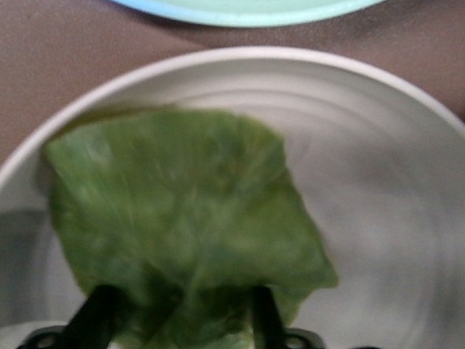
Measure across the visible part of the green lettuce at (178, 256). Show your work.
Actual size ≈ 8.4 cm
Edges: (87, 294), (303, 206)
Size in pixels = √((303 - 87)² + (294 - 206)²) = 233 px
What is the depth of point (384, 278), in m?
0.156
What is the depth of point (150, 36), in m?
0.126
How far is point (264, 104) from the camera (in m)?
0.127
